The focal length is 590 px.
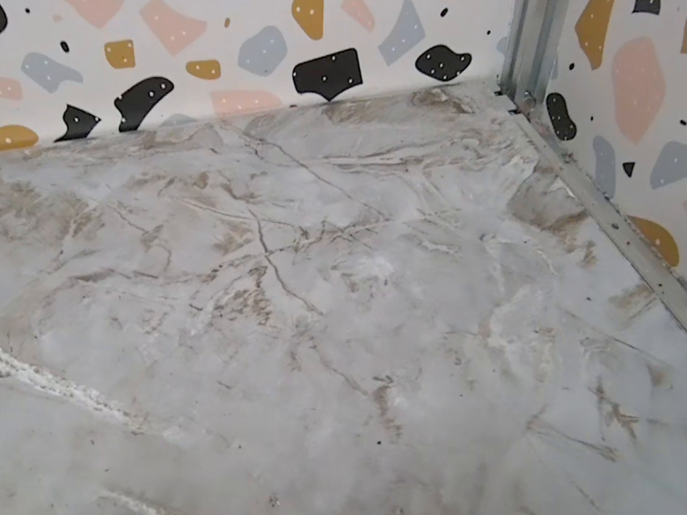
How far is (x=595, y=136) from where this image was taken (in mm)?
486

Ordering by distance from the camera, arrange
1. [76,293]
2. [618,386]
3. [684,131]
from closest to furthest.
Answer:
1. [618,386]
2. [76,293]
3. [684,131]

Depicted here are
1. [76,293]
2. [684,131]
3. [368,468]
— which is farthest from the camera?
[684,131]

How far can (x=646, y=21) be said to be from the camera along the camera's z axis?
1.396ft

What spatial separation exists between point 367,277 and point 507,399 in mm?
103

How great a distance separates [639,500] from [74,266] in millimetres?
313

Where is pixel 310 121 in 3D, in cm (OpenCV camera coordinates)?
(-2.7, -9.2, 46.1)

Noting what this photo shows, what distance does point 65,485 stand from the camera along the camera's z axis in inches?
9.60

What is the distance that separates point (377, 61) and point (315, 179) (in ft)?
0.502

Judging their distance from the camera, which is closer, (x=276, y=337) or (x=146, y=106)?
(x=276, y=337)

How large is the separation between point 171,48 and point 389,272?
0.251 metres

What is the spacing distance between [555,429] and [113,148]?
13.61 inches

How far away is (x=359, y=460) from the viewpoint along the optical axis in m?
0.256

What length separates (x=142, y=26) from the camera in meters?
0.450

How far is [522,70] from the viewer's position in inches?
20.80

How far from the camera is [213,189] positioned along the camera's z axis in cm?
40.0

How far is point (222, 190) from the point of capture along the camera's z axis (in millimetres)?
400

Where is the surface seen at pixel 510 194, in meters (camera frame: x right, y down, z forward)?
(0.107, -0.035, 0.397)

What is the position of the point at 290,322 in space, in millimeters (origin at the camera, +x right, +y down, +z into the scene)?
(-29, 34, 316)

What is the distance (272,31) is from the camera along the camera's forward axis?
1.567 ft

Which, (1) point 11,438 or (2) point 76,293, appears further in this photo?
(2) point 76,293

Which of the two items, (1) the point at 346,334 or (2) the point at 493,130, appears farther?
(2) the point at 493,130

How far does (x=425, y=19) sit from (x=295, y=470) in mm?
376
